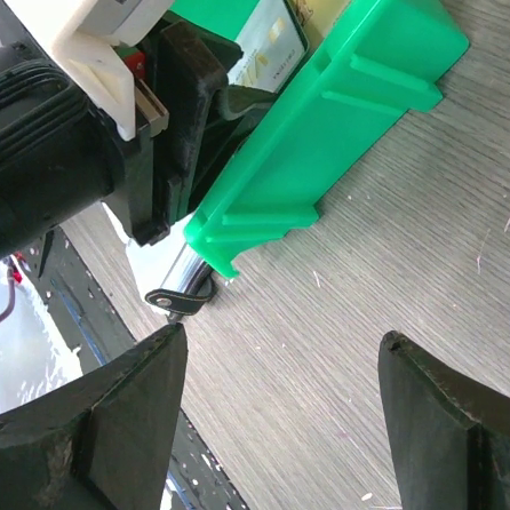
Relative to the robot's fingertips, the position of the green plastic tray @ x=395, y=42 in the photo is higher.
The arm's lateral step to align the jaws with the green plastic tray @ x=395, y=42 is 4 centimeters to the right.
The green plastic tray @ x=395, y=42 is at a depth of 18 centimeters.
